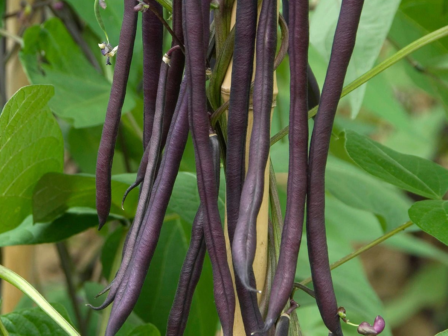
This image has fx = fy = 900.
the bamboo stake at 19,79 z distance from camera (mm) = 562
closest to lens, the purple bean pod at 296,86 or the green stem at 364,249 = purple bean pod
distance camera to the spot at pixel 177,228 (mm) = 454
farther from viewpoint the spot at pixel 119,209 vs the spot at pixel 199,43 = spot at pixel 119,209
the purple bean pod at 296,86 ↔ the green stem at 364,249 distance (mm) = 94
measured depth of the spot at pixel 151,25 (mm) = 322
